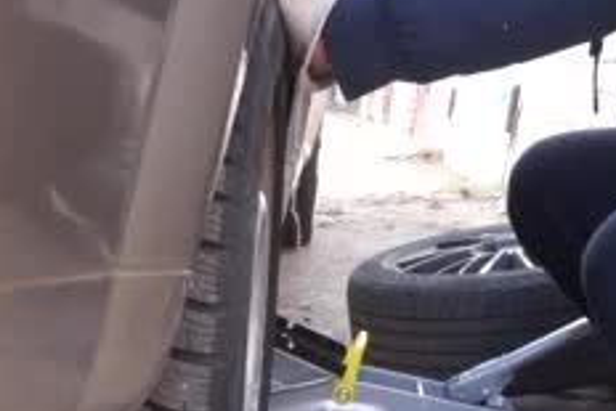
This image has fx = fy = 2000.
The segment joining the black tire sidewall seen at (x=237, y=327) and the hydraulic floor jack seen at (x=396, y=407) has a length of 73.2 cm.
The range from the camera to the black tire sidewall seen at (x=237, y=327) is 165.1 cm.
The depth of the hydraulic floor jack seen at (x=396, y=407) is 235.8 cm.
